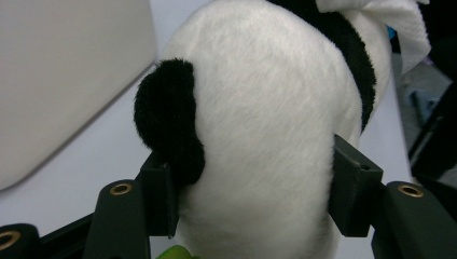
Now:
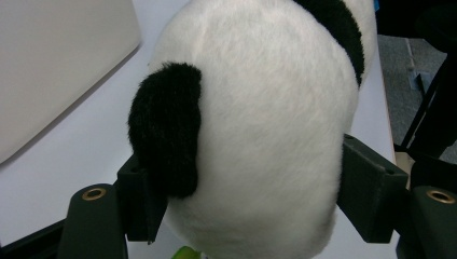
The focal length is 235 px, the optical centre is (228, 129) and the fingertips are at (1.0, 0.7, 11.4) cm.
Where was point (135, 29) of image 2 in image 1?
[152, 47]
